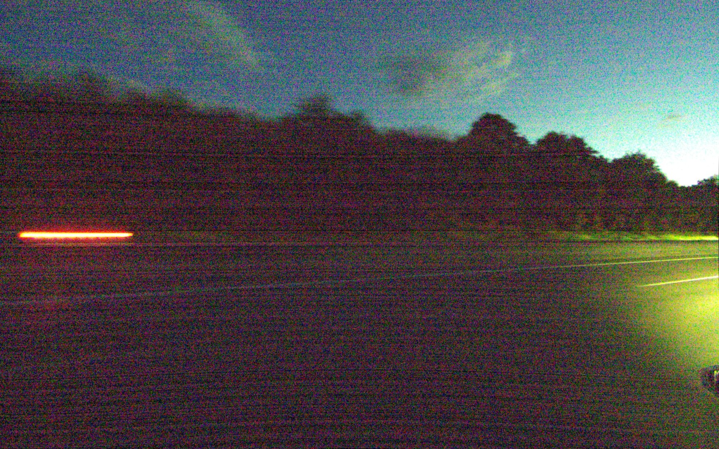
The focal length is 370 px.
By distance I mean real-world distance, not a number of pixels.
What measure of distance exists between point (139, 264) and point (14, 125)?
23371 mm

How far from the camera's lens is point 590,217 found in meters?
57.0

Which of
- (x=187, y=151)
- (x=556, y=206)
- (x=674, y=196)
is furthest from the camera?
(x=674, y=196)

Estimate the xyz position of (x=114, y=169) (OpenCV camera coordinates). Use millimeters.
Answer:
(-20807, -4641, 31011)

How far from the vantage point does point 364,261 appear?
37.1 feet

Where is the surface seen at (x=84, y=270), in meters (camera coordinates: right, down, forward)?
(-5.89, 0.89, 7.83)

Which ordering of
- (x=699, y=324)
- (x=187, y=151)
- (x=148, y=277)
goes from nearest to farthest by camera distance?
1. (x=699, y=324)
2. (x=148, y=277)
3. (x=187, y=151)

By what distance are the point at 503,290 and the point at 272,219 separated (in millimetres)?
27819

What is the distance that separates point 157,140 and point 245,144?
627 cm

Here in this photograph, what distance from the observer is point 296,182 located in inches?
1396

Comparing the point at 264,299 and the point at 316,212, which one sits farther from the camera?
the point at 316,212

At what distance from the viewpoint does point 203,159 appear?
27.8m

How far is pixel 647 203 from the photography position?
6431cm

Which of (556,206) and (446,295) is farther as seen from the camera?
(556,206)

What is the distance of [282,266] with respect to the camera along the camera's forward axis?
999cm

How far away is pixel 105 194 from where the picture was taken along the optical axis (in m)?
26.5

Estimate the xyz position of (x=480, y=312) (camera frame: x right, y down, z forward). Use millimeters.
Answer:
(2071, 1436, 6462)

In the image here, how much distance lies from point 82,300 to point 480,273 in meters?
10.1

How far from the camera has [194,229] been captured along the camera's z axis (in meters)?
28.9

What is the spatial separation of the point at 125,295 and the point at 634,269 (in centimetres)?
1629

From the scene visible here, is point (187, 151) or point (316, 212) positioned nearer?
point (187, 151)

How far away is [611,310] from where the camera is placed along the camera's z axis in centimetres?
681

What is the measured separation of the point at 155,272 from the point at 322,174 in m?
26.2
